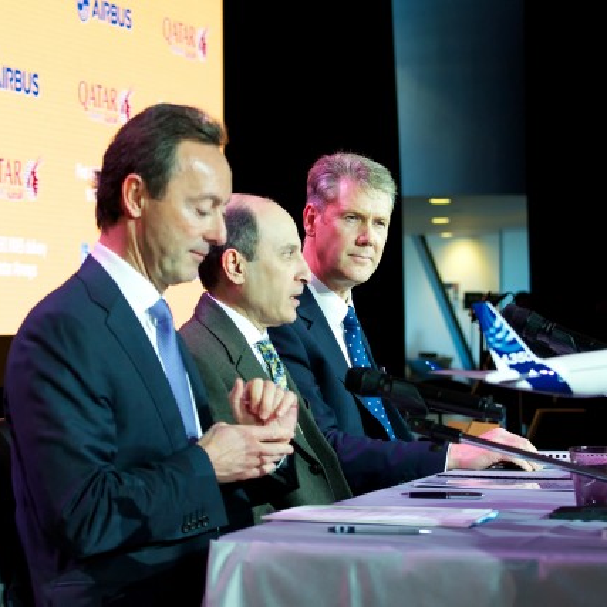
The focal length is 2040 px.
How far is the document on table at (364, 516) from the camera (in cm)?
323.5
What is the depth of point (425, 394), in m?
3.15
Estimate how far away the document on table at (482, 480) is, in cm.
387.4
